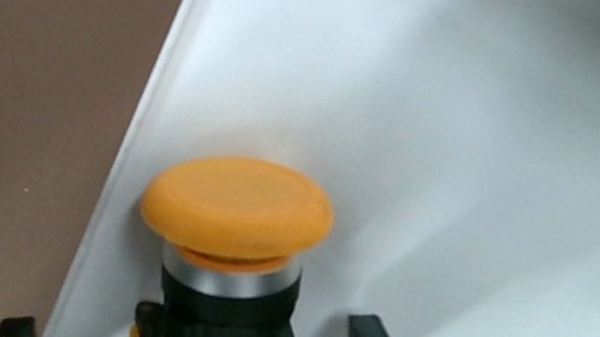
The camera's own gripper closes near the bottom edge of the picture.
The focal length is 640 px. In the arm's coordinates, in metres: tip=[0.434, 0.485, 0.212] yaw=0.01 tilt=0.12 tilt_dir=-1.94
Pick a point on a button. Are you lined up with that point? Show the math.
Button: at (233, 273)
Where the gripper would land: (191, 336)
Gap right in the picture ≈ 0.012 m
Gap up in the picture ≈ 0.035 m
Picture right, in the arm's axes = (cos(yaw), sin(yaw)) = (cos(0.01), sin(0.01)) = (1.000, 0.010)
Picture up, in the arm's axes = (-sin(yaw), cos(yaw)) = (-0.010, 1.000)
Move = gap right × picture right + gap up × picture up = 0.012 × (1.000, 0.010) + 0.035 × (-0.010, 1.000) = (0.012, 0.035) m
New position = tip + move = (0.434, 0.485) + (0.012, 0.035) = (0.446, 0.520) m
Distance to move = √(0.012² + 0.035²) = 0.037 m
Lined up (within 0.02 m)? 0.037 ≥ 0.02, so no
